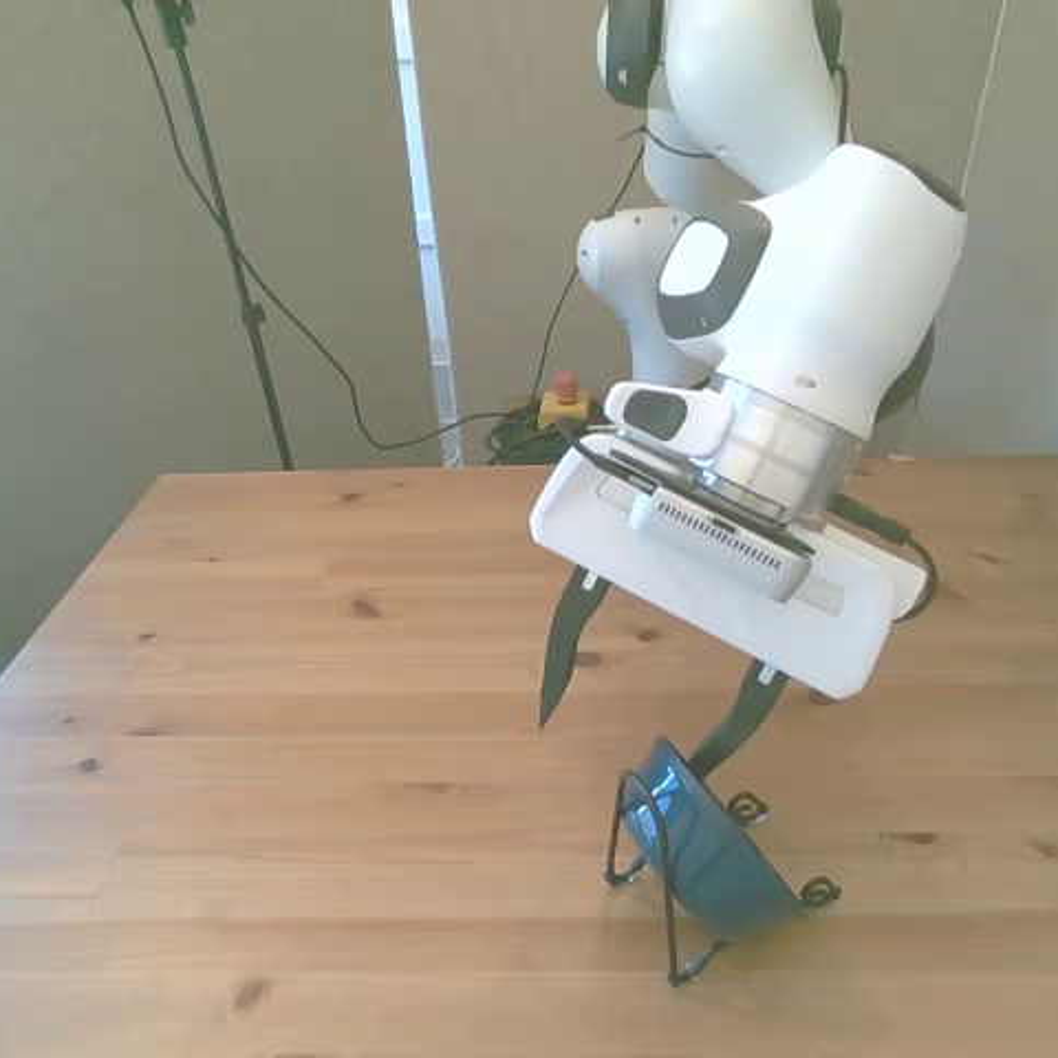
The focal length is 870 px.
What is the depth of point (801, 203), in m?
0.427
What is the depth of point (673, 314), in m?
0.485
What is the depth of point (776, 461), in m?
0.418
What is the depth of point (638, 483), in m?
0.465
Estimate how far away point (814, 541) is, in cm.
44.1
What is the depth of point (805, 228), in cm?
41.5
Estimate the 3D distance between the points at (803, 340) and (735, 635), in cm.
15.5
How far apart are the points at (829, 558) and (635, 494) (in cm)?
10.5
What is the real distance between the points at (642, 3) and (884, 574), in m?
0.550
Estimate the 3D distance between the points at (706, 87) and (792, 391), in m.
0.302
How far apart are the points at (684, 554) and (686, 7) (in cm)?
40.2
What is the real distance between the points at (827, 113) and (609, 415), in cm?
31.0
